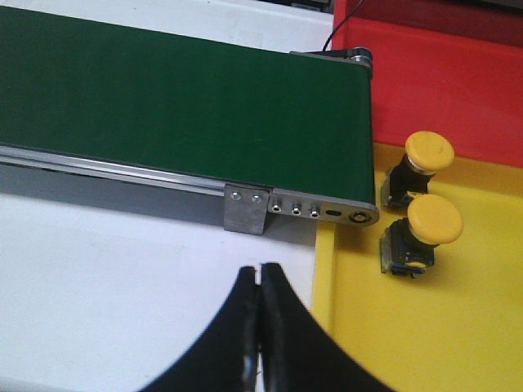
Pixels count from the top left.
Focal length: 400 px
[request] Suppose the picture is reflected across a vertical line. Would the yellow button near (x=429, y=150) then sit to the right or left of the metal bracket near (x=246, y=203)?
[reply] Left
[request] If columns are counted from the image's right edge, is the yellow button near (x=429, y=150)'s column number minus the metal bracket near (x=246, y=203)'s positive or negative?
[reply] Negative
